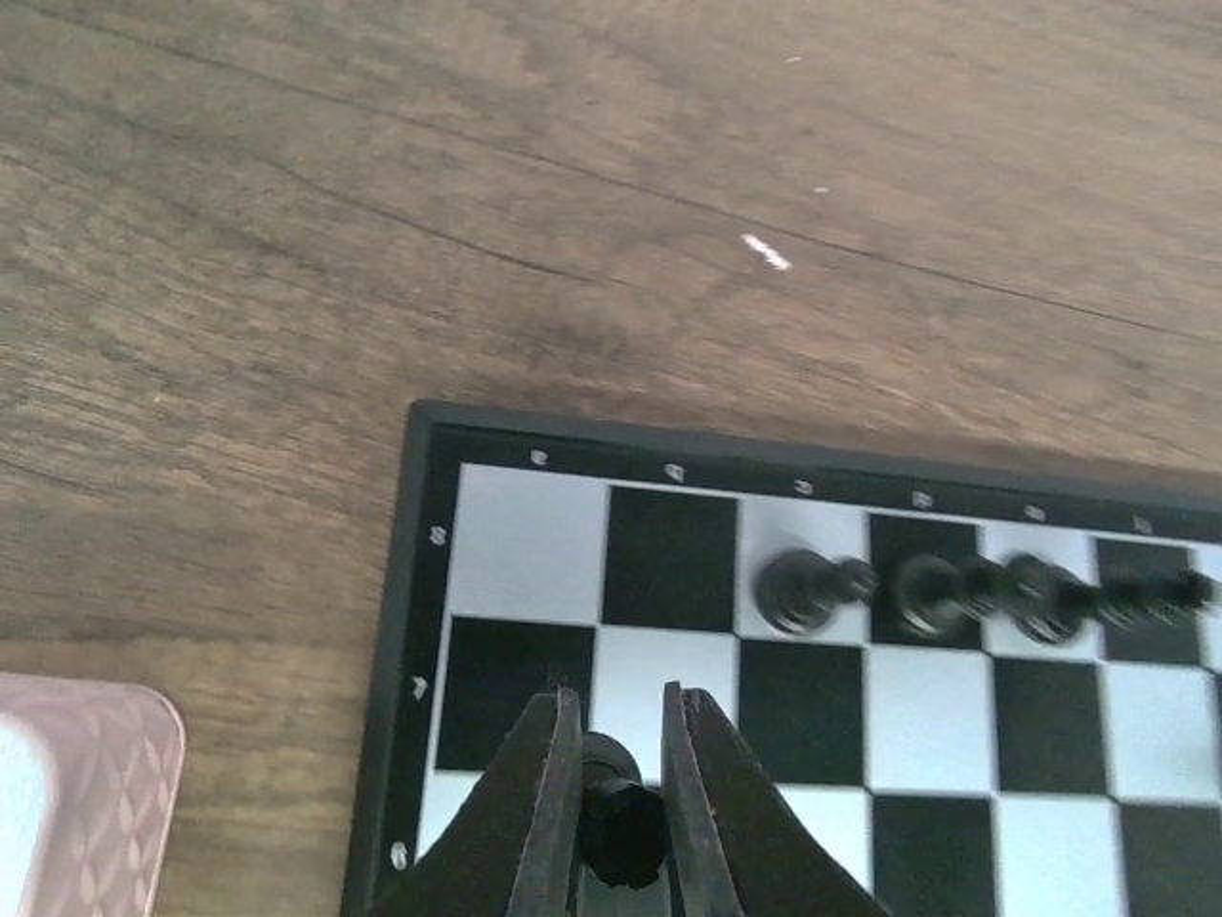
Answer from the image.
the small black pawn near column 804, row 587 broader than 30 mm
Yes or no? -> no
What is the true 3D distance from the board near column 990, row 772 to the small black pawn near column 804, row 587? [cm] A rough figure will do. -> around 6 cm
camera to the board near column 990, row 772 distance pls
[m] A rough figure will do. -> around 0.17 m
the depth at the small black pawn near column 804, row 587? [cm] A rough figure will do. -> around 16 cm
